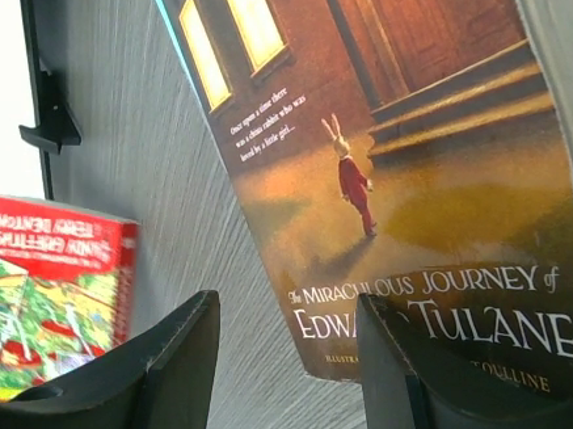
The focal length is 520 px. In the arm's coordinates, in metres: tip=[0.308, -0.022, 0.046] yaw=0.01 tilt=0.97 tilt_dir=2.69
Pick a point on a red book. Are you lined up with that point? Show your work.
Red book: at (53, 273)
Where the gripper would land if lowered straight down: (333, 281)
Gap right in the image ~ -0.241 m
Gap up in the image ~ -0.104 m
Image right, in the arm's axes = (cos(yaw), sin(yaw)) = (cos(0.01), sin(0.01)) = (1.000, 0.010)
Image up, in the arm's axes = (-sin(yaw), cos(yaw)) = (-0.010, 1.000)
Move = gap right * image right + gap up * image up = -0.241 * (1.000, 0.010) + (-0.104) * (-0.010, 1.000) = (-0.240, -0.106) m
Goal = tip + move = (0.308, -0.022) + (-0.240, -0.106) = (0.068, -0.128) m
Distance to move = sqrt((-0.240)**2 + (-0.106)**2) = 0.262 m
Lined up (within 0.02 m)? 0.262 >= 0.02, so no
